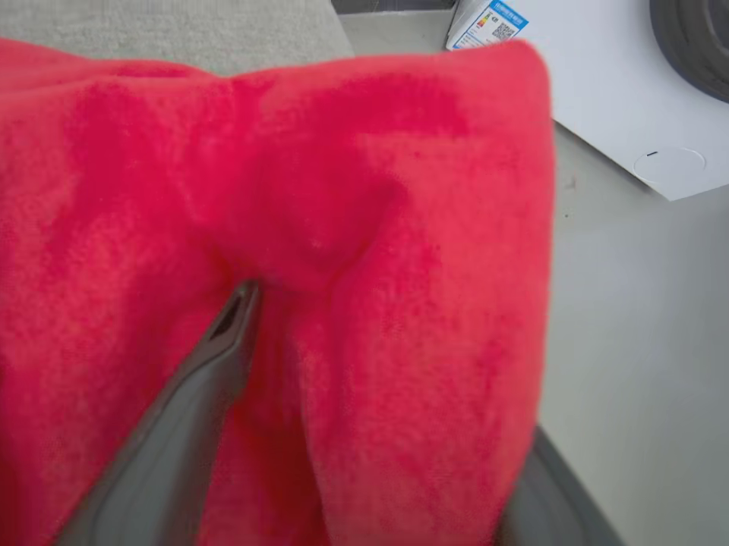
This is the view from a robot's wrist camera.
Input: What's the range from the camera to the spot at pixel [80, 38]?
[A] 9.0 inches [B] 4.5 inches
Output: B
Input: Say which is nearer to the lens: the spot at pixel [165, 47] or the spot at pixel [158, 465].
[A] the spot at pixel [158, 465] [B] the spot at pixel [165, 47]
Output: A
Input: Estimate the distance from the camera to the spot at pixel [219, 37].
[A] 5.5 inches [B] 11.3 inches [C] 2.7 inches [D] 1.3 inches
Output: A
